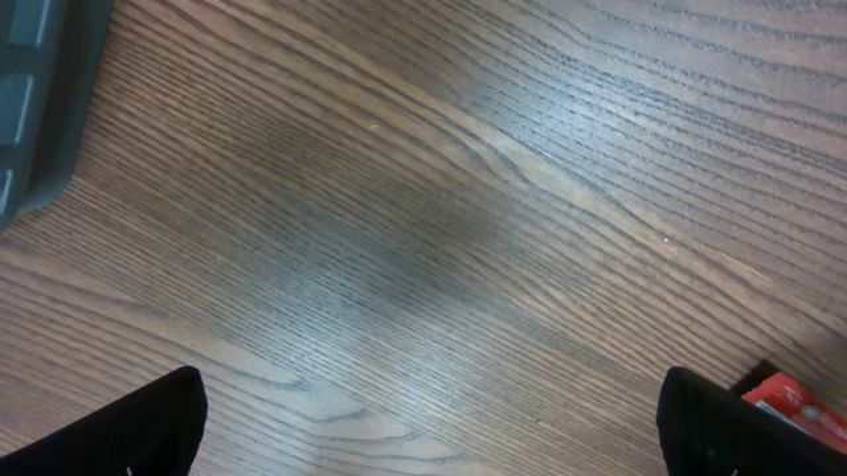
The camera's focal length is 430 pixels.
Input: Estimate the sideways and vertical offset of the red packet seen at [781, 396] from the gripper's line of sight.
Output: 18.2 cm to the right, then 9.6 cm down
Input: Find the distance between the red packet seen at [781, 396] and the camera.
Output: 21.8 cm
